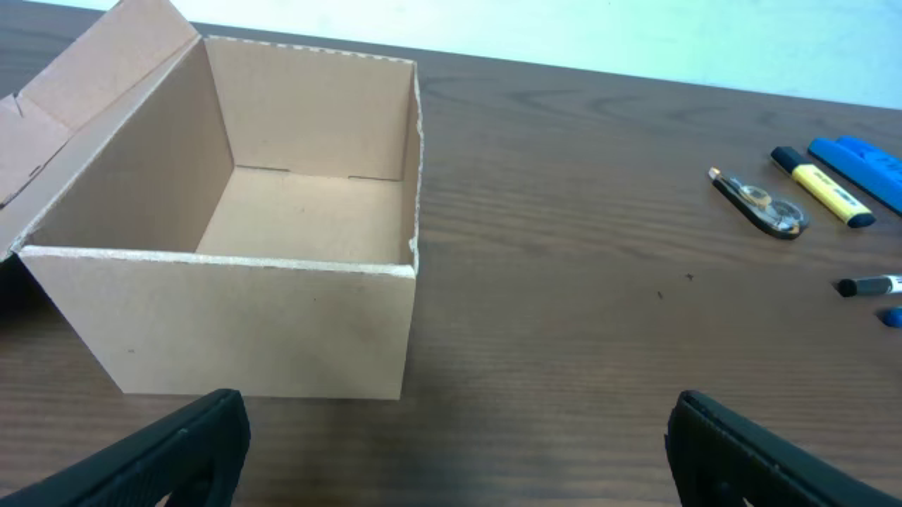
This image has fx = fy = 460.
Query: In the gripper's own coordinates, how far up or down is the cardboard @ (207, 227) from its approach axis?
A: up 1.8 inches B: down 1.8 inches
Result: B
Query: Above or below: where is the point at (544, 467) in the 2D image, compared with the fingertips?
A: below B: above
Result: A
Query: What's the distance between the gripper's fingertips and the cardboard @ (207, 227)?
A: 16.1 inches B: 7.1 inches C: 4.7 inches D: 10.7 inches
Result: D
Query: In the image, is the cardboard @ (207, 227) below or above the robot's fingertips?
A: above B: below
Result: A
